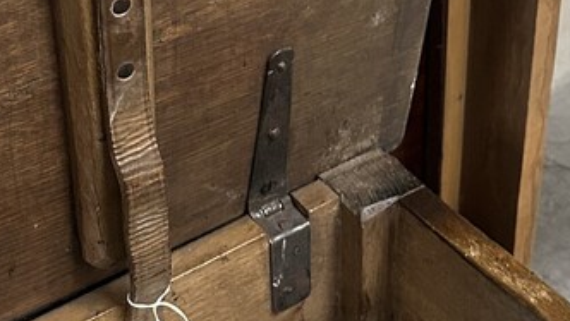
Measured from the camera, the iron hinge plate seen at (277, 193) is 43.7 inches away.
